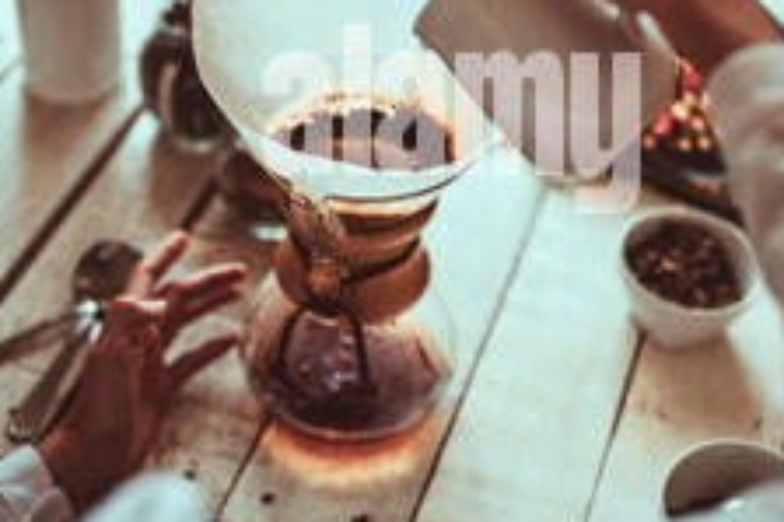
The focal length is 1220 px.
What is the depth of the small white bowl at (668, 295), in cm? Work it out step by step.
Edge pixels: (688, 209), (688, 348)
Actual size ~ 10.5 cm
Apparent size = 348 - 209 = 139 px
Distance from the camera = focal length * actual size / apparent size = 1220 * 10.5 / 139 = 92.2 cm
